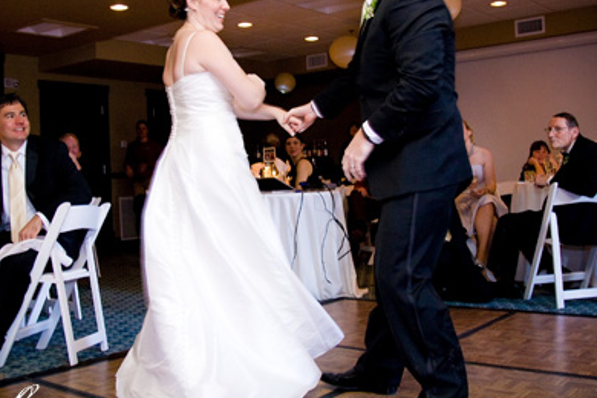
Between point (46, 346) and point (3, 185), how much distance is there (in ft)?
3.05

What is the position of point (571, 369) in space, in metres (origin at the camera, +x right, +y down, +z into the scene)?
(1.15, 0.72, 2.99)

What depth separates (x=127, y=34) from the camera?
9519mm

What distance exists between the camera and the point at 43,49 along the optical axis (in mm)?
10090

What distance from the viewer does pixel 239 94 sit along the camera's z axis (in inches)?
104

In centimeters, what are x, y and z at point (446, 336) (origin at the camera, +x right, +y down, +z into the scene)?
(46, 43, 219)

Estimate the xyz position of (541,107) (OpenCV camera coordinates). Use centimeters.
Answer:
(354, -134, 1013)

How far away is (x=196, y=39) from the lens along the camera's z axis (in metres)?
2.62

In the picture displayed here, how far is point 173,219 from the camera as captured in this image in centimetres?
263

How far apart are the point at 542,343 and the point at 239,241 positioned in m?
1.77

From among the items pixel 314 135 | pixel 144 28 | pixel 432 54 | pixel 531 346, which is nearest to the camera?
pixel 432 54

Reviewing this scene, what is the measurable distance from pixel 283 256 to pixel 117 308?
272 cm

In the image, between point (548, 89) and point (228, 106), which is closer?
point (228, 106)

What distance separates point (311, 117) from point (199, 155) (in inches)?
18.0

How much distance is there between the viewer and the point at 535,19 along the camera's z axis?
987 cm

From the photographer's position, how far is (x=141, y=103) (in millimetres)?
12303

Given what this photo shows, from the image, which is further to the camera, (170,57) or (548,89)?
(548,89)

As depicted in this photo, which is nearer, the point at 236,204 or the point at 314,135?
the point at 236,204

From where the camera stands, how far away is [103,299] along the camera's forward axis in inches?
215

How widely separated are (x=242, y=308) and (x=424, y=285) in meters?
0.72

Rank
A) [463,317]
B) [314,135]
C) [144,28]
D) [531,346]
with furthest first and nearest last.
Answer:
[314,135] > [144,28] > [463,317] > [531,346]

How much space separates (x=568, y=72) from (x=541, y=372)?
311 inches

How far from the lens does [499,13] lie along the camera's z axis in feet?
31.4
